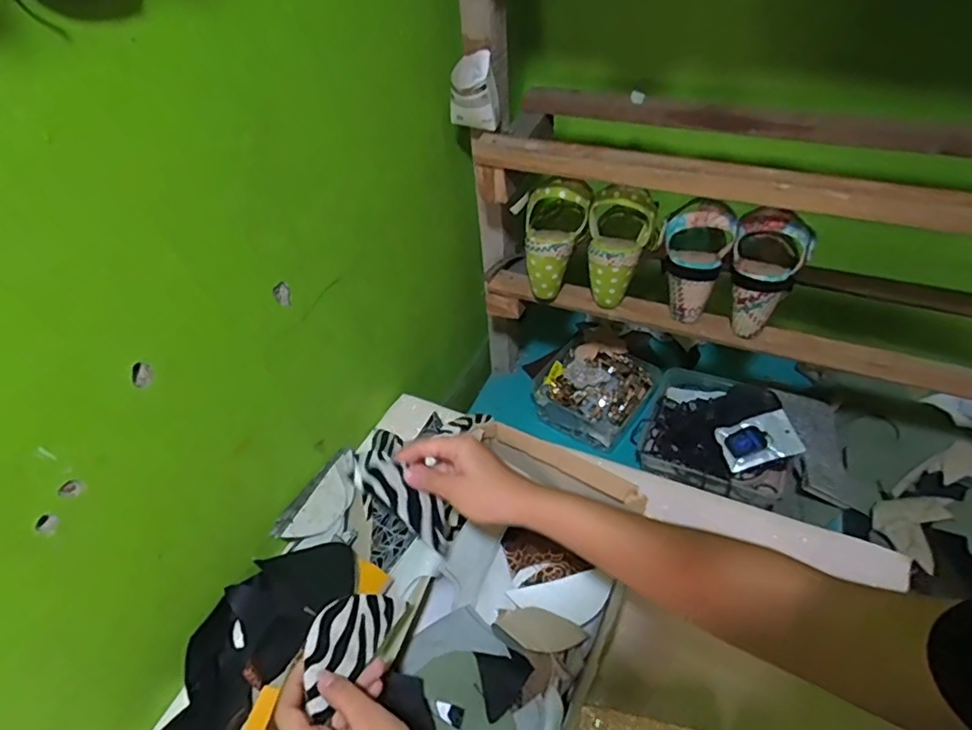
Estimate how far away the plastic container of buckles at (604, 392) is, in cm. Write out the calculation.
Edge pixels: (618, 340), (558, 428)
Actual span ~ 17.1 cm
Span in the image = sqrt((618 - 558)**2 + (428 - 340)**2) = 107 px
Focal length ~ 580 px
Depth = focal length * actual span / span in the image = 580 * 17.1 / 107 = 92.7 cm
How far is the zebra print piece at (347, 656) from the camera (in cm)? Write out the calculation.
Edge pixels: (391, 596), (308, 716)
Actual span ~ 11.1 cm
Span in the image = sqrt((391 - 308)**2 + (716 - 596)**2) = 146 px
Depth = focal length * actual span / span in the image = 580 * 11.1 / 146 = 44.1 cm
